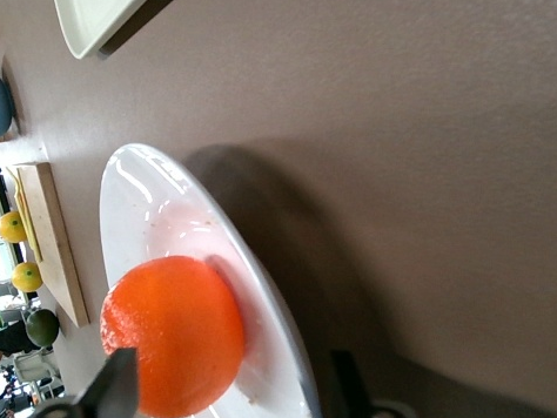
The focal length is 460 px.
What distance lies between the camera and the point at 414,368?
141mm

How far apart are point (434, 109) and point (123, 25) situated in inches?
8.44

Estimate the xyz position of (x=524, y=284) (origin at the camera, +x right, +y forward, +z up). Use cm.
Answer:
(5.7, 10.6, -1.7)

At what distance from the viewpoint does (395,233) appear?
134mm

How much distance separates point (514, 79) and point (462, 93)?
0.012m

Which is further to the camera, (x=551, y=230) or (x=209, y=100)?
(x=209, y=100)

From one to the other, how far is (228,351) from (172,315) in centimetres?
3.1

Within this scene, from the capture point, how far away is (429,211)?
122 mm

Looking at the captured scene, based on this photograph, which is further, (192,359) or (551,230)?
(192,359)

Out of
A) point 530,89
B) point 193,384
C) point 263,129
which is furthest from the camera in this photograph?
point 193,384

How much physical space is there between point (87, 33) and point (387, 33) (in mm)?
262

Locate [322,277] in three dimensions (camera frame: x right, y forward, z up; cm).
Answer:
(1.6, 16.7, -2.5)

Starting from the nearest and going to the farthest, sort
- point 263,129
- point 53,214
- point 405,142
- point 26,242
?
point 405,142 → point 263,129 → point 53,214 → point 26,242

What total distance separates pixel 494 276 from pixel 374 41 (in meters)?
0.068

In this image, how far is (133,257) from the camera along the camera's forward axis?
0.279 meters

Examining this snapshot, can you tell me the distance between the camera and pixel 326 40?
137 millimetres

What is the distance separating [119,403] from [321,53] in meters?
0.123

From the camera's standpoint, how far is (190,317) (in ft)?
0.639

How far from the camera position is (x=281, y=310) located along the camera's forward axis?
5.33 inches

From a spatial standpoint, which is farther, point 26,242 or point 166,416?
point 26,242

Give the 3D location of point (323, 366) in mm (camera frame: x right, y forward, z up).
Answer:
(18, 181, -63)

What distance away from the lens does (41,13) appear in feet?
1.377

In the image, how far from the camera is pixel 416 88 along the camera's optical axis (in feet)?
0.380
